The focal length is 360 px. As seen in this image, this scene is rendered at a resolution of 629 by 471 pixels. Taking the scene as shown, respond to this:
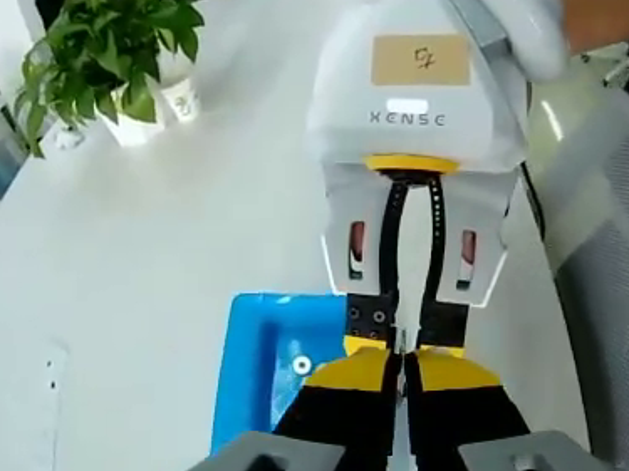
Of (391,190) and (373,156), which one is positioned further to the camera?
(391,190)

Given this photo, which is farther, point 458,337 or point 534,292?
point 534,292

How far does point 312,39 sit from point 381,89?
2.404 feet

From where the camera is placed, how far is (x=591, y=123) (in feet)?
0.830

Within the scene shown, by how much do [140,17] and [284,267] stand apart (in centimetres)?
41.2

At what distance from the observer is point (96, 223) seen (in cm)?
49.6

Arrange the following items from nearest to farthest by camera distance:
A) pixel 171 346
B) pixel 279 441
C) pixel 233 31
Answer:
pixel 279 441
pixel 171 346
pixel 233 31

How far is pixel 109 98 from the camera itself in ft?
1.457

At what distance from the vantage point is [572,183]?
29.5cm

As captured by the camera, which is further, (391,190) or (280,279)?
(280,279)

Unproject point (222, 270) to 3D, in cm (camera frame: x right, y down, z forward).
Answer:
(-10.4, 4.0, 38.7)

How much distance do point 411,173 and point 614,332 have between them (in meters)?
0.283

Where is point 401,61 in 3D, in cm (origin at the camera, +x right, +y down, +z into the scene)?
(2.1, -4.5, 8.1)

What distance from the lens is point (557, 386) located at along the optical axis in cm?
22.8

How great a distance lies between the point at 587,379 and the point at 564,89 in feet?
6.302

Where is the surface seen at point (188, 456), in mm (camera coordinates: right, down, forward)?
(-131, 209, 274)

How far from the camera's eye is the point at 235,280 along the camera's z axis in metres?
0.375

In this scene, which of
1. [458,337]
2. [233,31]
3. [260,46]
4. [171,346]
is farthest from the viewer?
[233,31]

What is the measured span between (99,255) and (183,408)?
27.0 centimetres

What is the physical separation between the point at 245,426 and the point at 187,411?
0.073 m

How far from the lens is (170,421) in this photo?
298 millimetres

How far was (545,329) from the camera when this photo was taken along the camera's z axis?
0.847ft

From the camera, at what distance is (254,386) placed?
29.5 centimetres
